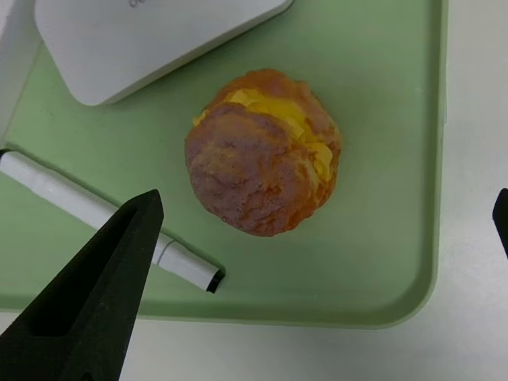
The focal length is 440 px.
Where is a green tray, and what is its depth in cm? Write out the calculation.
Location: (341, 274)
Edges: (6, 140), (440, 153)
Span in the image = sqrt((440 - 6)^2 + (153 - 140)^2) = 434 px
Actual span ≈ 25.5 cm
Depth = focal length * actual span / span in the image = 440 * 25.5 / 434 = 25.9 cm
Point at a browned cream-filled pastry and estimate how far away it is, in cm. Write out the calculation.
Location: (263, 144)
Edges: (200, 200), (324, 109)
Span in the image = sqrt((324 - 200)^2 + (200 - 109)^2) = 154 px
Actual span ≈ 7.1 cm
Depth = focal length * actual span / span in the image = 440 * 7.1 / 154 = 20.3 cm
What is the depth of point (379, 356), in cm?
25.9
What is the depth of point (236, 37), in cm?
23.0
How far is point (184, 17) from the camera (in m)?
0.201
